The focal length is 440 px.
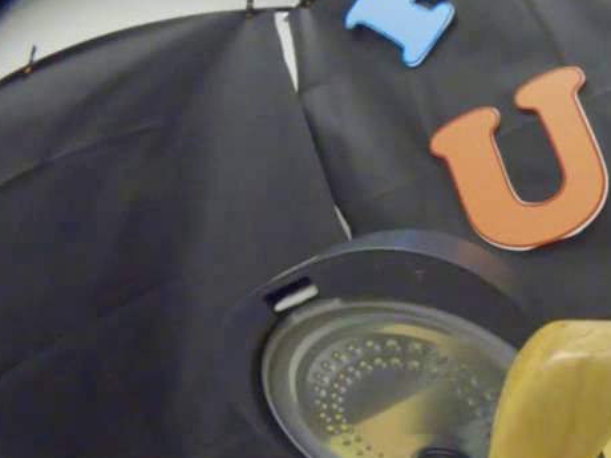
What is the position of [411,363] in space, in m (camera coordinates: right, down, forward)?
(0.047, 0.070, 0.186)

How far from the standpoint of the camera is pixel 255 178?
2.949 feet

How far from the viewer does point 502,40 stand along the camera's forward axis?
2.051 ft

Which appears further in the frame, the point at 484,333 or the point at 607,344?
the point at 484,333

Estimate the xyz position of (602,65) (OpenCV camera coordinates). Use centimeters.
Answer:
(39.2, -30.4, 49.0)

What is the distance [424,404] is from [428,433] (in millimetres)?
24

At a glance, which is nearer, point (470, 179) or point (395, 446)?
point (395, 446)

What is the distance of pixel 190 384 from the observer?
73.9 centimetres

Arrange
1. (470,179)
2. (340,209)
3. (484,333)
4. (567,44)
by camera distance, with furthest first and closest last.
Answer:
(340,209)
(470,179)
(567,44)
(484,333)

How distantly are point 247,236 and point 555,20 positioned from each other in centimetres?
69.4

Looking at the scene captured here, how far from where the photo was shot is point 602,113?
495mm

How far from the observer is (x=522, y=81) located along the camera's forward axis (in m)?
0.601

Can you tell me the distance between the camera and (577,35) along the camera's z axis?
51.8 centimetres

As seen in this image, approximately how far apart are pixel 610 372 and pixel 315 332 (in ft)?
0.501

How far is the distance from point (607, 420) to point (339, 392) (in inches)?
6.73

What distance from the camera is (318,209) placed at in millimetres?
895

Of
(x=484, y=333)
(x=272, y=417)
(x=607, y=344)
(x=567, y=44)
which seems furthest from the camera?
(x=567, y=44)

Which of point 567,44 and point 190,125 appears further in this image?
point 190,125

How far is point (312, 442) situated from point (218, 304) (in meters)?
0.584

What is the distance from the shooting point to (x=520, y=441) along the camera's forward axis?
0.067 metres

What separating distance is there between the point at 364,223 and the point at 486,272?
2.325 feet

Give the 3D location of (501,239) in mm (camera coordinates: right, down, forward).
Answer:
(316, 16, 643)

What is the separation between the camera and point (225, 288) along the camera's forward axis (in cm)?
81.0
